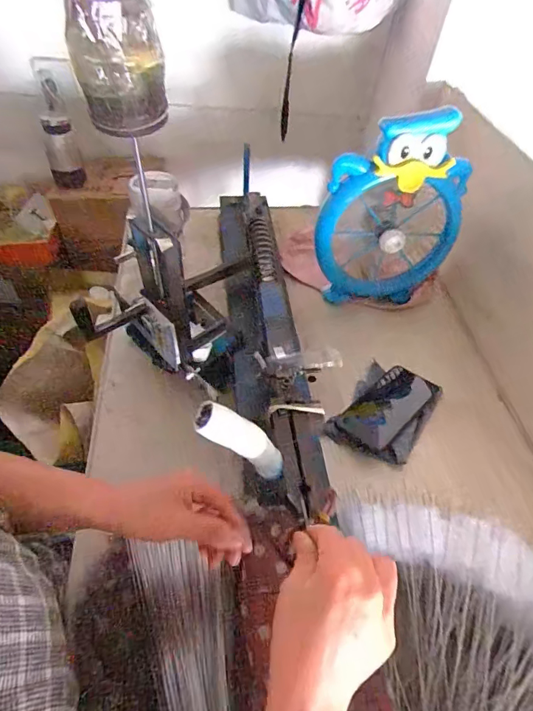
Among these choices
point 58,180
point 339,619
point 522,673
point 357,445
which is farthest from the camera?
point 58,180

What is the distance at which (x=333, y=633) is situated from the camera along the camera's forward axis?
0.848ft

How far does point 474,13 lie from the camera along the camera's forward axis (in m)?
0.756

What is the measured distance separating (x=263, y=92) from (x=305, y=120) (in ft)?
0.536

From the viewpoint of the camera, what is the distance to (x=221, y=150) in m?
1.457

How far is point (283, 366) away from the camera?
0.461 meters

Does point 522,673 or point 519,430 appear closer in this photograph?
point 522,673

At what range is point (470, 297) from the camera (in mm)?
692

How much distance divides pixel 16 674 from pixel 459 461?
26.00 inches

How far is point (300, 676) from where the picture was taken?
25.3 centimetres

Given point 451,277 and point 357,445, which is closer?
point 357,445

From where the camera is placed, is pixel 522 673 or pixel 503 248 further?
pixel 503 248

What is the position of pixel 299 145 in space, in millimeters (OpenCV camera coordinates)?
(107, -676, 1354)

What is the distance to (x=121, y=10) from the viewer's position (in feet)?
0.868

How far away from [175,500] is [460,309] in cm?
57.1

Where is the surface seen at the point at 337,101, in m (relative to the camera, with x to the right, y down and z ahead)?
(0.205, -0.726, 1.205)

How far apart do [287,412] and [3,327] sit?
3.963ft

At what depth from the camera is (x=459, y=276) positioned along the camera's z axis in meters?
0.699

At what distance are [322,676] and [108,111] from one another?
0.409 meters

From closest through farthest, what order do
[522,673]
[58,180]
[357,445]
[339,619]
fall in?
[339,619] → [522,673] → [357,445] → [58,180]

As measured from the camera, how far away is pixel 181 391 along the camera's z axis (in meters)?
0.649

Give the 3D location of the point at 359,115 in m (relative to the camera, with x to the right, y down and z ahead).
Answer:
(0.278, -0.717, 1.261)

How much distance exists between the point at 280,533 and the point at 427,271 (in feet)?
1.698
